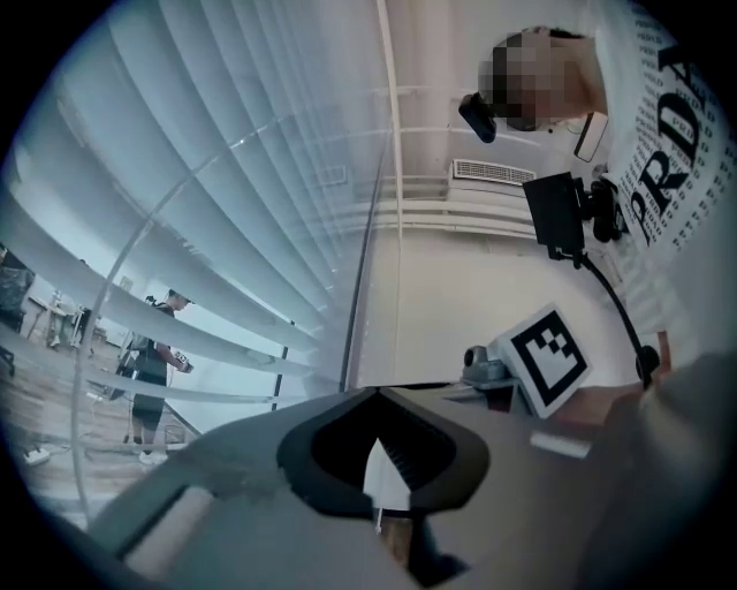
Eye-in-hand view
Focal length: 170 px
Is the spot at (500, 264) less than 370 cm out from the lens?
yes

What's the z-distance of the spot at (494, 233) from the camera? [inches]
61.0 in

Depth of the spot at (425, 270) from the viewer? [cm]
164.0 cm

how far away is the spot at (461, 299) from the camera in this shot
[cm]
146.9 cm

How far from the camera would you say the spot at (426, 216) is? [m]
1.516 m

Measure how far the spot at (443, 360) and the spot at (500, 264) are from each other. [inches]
49.5 in

